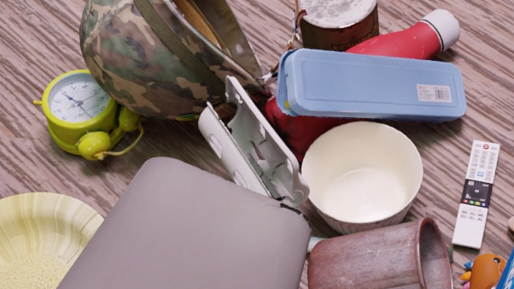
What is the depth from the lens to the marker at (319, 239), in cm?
75.3
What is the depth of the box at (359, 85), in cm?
78.3
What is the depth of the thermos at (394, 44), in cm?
83.2
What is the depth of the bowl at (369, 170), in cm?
76.4
